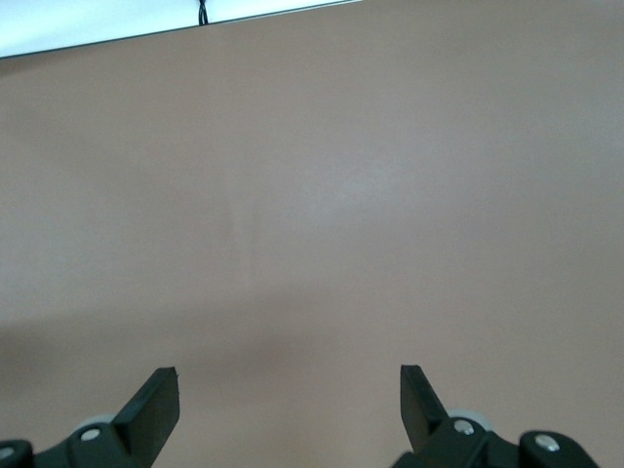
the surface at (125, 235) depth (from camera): 66.9 cm
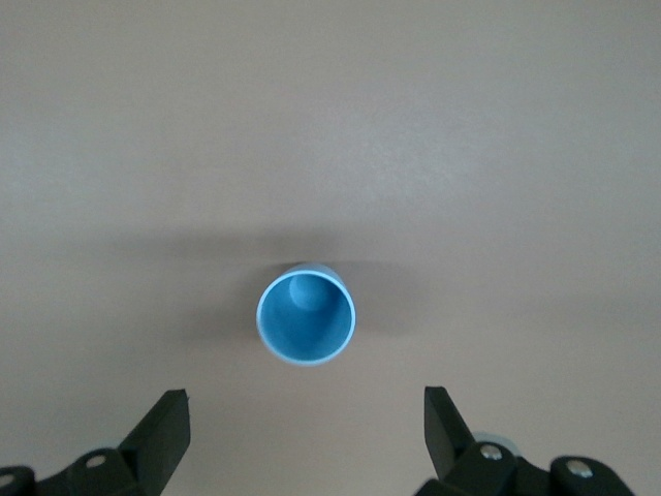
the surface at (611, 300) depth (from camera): 41.5 cm
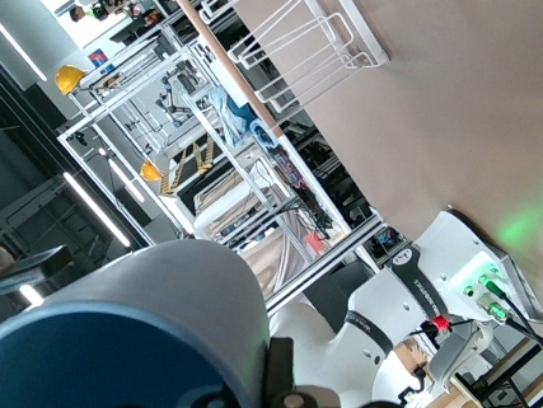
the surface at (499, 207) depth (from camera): 66.8 cm
